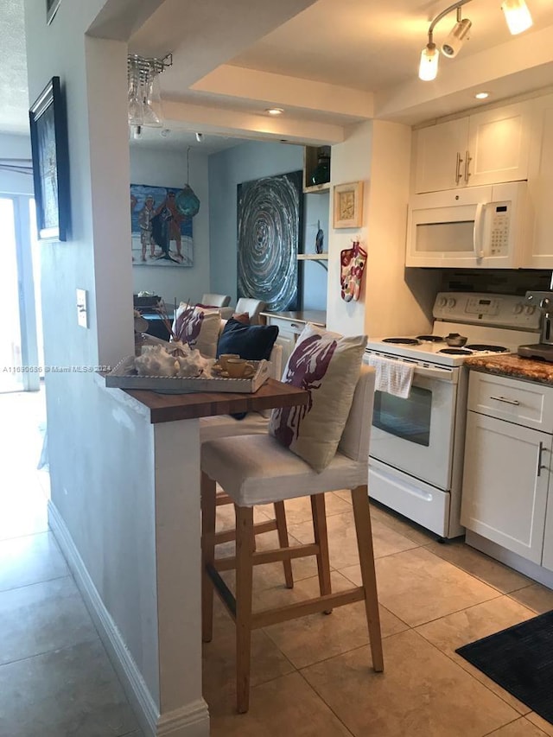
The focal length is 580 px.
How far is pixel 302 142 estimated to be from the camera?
3.45m

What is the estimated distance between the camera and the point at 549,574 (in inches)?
96.8

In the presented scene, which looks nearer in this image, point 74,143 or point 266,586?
point 74,143

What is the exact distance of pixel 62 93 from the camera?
198cm

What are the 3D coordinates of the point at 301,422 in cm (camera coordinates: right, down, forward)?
(8, 17, 181)

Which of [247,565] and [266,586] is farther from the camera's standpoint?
[266,586]

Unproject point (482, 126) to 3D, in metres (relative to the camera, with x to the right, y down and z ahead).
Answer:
(1.03, -1.21, 2.89)

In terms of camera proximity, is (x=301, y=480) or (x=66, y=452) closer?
(x=301, y=480)

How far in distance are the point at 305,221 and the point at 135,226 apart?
217cm

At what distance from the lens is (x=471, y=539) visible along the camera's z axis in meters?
2.83

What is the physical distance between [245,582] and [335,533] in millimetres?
1304

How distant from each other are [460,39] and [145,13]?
45.1 inches

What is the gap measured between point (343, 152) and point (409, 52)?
2.84 ft

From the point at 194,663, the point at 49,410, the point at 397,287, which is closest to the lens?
the point at 194,663

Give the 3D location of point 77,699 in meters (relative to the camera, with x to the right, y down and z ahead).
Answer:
(-0.62, 1.03, 1.80)

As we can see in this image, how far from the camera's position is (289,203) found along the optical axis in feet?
15.8

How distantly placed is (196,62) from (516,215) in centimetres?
158

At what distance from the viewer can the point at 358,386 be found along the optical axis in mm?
1839

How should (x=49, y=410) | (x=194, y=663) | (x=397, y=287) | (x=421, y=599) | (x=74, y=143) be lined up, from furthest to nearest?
(x=397, y=287)
(x=49, y=410)
(x=421, y=599)
(x=74, y=143)
(x=194, y=663)

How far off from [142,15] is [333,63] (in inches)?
54.1

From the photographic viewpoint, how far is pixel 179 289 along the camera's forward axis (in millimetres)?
6328

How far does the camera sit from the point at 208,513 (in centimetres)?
205

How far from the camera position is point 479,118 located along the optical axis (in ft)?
9.52
